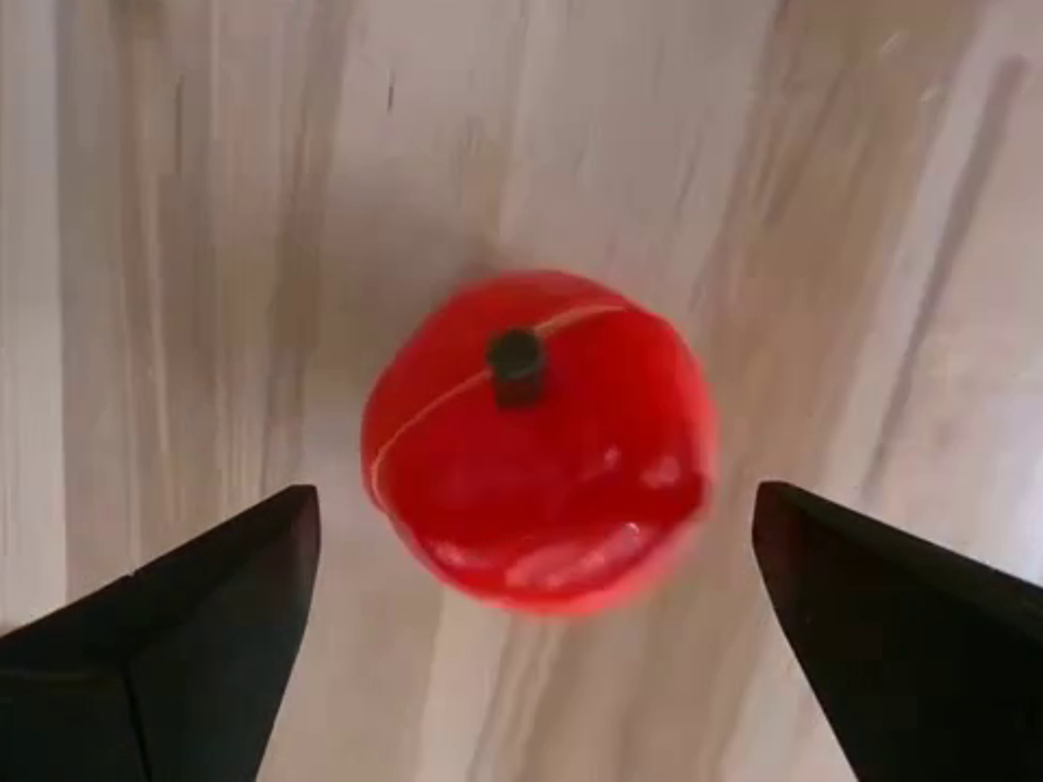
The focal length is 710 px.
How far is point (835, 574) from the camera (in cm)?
8.5
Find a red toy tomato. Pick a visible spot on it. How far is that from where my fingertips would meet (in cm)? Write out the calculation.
Where the fingertips would meet: at (545, 514), depth: about 10.9 cm
Red toy tomato: at (535, 442), depth: about 9.7 cm
Ahead = object depth - fingertip depth = 9.7 - 10.9 = -1.2 cm
Right of the fingertips: about -0.2 cm
Down from the fingertips: about -1.2 cm
Distance = sqrt(ahead^2 + right^2 + down^2) = sqrt((-1.2)^2 + (-0.2)^2 + (-1.2)^2) = 1.7 cm
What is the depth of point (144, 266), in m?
0.144
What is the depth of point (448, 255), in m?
0.143
